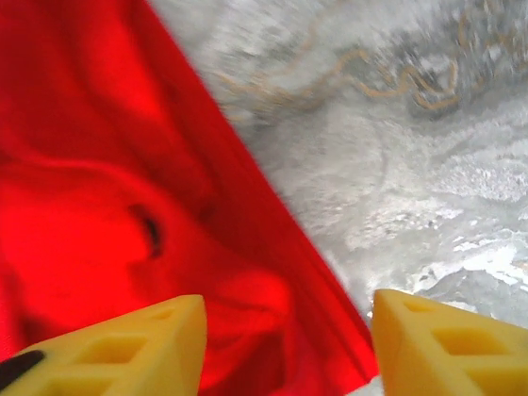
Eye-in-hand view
Fingertips to the red cloth at (126, 202): how far? Looks like 7.8 centimeters.
